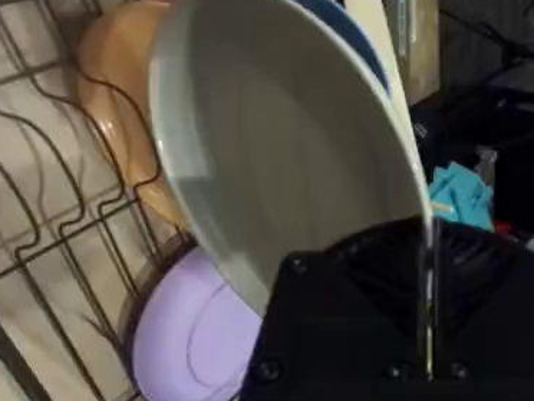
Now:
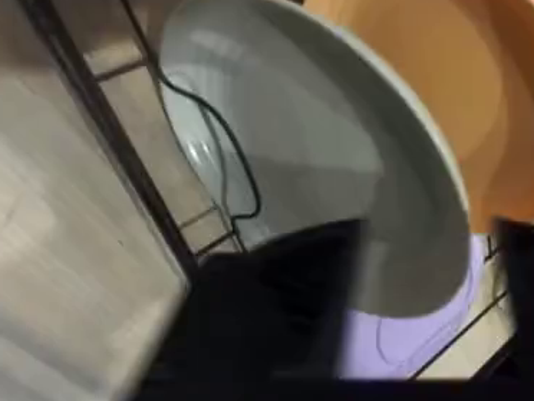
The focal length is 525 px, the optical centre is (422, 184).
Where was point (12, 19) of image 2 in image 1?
out of view
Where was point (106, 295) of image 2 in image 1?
out of view
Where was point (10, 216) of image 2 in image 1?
out of view
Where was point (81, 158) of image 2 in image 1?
out of view
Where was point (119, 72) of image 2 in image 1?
out of view
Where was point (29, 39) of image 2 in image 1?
out of view
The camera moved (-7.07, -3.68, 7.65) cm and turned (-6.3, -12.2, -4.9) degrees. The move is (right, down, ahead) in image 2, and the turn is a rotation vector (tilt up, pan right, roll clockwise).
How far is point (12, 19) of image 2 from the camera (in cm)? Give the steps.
In image 1: out of view, so can't triangulate
Depth by eye ≈ 22.2 cm
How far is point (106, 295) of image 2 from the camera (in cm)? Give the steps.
In image 1: out of view, so can't triangulate
Depth by eye ≈ 29.3 cm
